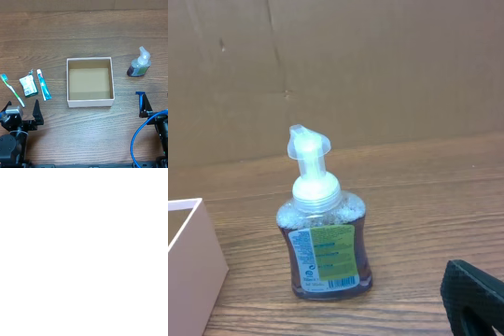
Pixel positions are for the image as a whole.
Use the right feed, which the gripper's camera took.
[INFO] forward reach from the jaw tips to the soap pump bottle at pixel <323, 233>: 14 cm
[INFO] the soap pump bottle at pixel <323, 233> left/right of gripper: right
